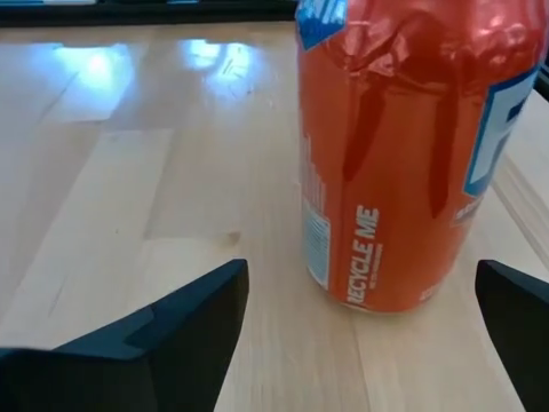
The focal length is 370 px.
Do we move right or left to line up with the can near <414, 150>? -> The can near <414, 150> is positioned to the gripper's right.
